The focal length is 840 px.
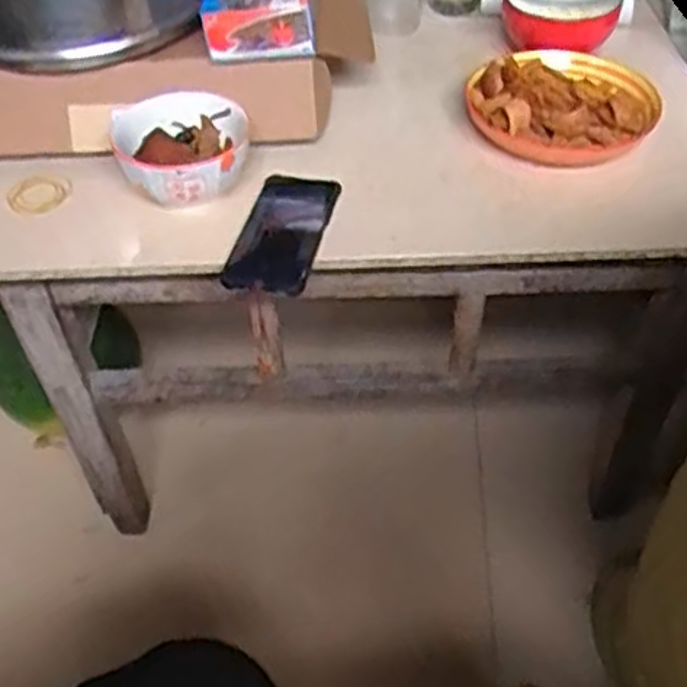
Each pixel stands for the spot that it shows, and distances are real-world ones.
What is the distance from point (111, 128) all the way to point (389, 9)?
1.469 ft

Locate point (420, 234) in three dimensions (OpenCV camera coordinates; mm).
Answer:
(75, -106, 819)

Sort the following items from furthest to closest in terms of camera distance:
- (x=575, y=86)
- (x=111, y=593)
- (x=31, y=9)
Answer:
(x=111, y=593)
(x=575, y=86)
(x=31, y=9)

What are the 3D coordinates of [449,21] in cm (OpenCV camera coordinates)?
(14.1, -43.0, 112.1)

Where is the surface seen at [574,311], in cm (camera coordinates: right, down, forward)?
(35.8, -4.9, 129.6)

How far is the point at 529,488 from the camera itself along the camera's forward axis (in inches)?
51.37

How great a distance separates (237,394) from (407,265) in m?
0.262

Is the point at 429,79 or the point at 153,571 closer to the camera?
the point at 429,79

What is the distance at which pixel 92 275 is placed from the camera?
79.1 centimetres

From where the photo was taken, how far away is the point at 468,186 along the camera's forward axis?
847 mm

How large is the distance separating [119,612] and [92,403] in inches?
13.11

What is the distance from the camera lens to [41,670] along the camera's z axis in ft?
3.568

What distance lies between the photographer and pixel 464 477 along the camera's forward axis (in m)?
1.178

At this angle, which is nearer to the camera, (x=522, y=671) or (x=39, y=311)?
(x=39, y=311)

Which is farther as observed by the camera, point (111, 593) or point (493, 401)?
point (493, 401)

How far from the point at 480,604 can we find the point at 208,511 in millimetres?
400

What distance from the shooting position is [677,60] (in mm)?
1063

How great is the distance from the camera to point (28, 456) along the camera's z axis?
4.219 ft

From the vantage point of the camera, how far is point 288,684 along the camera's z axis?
1045mm

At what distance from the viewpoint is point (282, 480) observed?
3.944ft

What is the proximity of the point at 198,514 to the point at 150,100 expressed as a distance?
599mm

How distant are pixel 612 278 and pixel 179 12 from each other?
52.4cm

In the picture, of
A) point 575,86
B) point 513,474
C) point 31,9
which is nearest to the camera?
point 31,9
